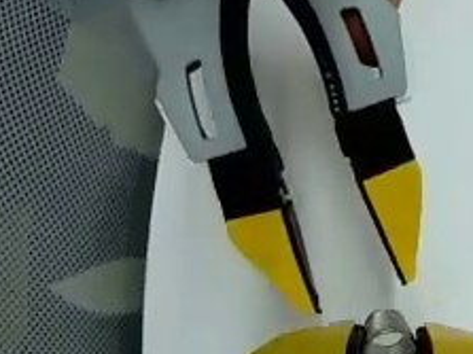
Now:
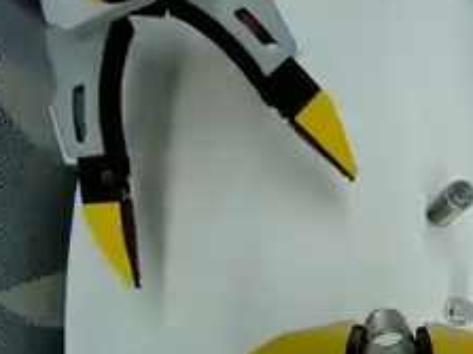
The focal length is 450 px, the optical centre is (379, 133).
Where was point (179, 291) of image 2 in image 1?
hidden
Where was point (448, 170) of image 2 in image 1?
out of view
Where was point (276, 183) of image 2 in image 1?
hidden
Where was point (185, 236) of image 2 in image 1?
hidden
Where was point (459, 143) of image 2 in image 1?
out of view
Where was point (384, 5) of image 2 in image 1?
out of view
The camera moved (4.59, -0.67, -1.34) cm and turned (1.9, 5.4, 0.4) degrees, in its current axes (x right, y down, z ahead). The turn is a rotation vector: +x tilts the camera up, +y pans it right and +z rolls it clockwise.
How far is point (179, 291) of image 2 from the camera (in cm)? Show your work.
Match in image 1: hidden, so can't triangulate
Depth ≈ 24.2 cm
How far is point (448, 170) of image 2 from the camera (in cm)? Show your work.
Match in image 1: out of view, so can't triangulate
Depth ≈ 28.9 cm
